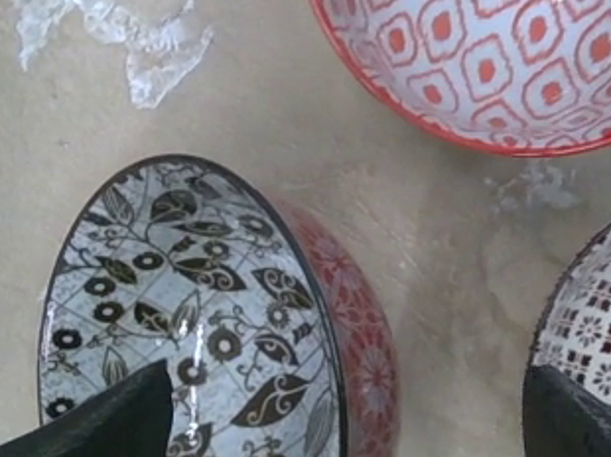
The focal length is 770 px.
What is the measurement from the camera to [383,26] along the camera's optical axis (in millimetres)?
226

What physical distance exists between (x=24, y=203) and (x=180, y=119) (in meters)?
0.053

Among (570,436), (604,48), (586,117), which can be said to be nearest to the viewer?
(570,436)

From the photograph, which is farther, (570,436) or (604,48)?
(604,48)

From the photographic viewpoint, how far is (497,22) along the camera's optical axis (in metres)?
0.234

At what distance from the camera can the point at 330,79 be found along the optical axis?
244 mm

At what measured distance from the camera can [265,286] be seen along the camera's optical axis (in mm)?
229

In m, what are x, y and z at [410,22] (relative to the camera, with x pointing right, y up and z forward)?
(0.032, 0.062, 0.231)

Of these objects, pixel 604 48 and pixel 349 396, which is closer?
pixel 349 396

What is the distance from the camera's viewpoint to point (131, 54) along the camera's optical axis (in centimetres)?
24.5

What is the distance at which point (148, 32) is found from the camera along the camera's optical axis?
24.5 cm

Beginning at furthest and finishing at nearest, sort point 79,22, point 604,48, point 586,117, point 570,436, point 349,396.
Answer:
point 79,22 > point 604,48 > point 586,117 > point 349,396 > point 570,436

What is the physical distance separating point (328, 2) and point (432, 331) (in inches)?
4.22

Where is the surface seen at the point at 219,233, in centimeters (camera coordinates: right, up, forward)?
(-2.4, -0.2, 22.0)

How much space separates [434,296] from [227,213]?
0.243ft

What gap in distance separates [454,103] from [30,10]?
13.2 cm

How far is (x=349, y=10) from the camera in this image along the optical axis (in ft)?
0.699

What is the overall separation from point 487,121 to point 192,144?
91mm

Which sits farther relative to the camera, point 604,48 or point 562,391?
point 604,48

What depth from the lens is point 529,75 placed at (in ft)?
0.751

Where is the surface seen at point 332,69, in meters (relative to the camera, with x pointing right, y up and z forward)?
(0.009, 0.050, 0.245)

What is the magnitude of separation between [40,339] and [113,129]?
0.219 feet

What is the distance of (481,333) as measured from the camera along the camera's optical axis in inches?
9.49
